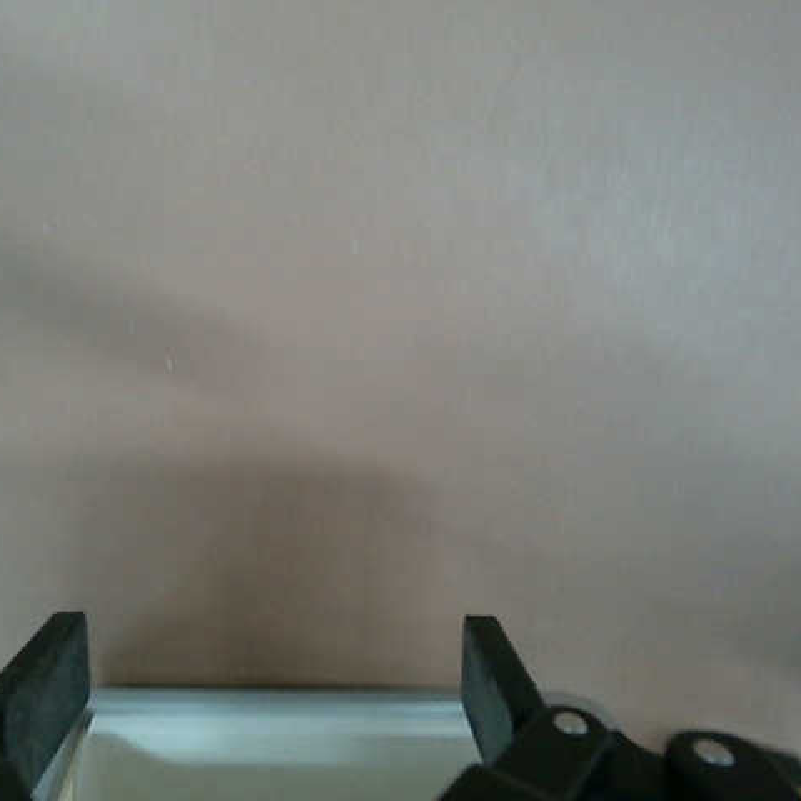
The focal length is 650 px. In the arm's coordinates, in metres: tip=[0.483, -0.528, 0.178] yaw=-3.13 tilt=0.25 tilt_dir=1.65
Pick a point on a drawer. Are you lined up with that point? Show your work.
Drawer: pixel (279, 710)
Where the gripper would land: (288, 409)
Gap right in the image ~ -0.012 m
Gap up in the image ~ -0.193 m
Image right, in the arm's axes = (cos(yaw), sin(yaw)) = (cos(-3.13), sin(-3.13)) = (-1.000, -0.012)
Image up, in the arm's axes = (-sin(yaw), cos(yaw)) = (0.012, -1.000)
Move = gap right * image right + gap up * image up = -0.012 * (-1.000, -0.012) + (-0.193) * (0.012, -1.000) = (0.010, 0.193) m
Goal = tip + move = (0.483, -0.528) + (0.010, 0.193) = (0.493, -0.335) m
Length of the move = sqrt(0.010**2 + 0.193**2) = 0.193 m
Lined up (within 0.02 m)? 0.193 >= 0.02, so no
